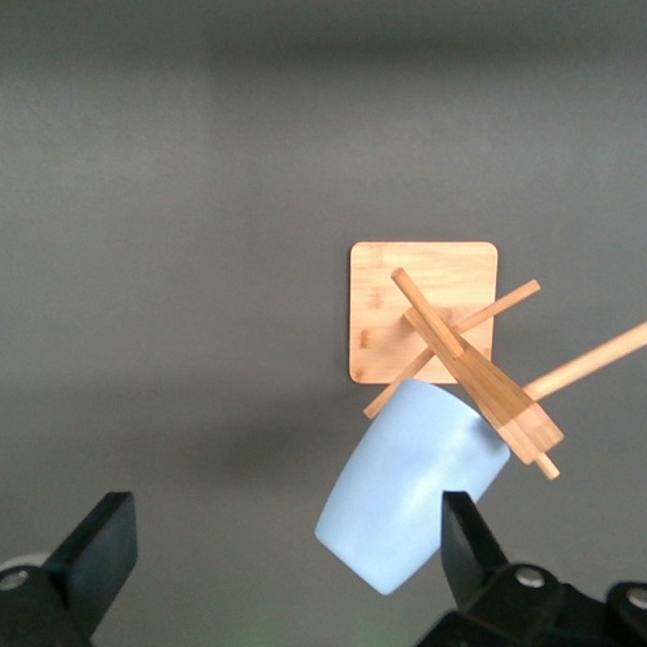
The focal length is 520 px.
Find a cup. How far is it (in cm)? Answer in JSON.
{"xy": [426, 445], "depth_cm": 28.6}
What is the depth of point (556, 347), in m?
0.596
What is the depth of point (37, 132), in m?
0.561
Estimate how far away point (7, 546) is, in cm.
65.6
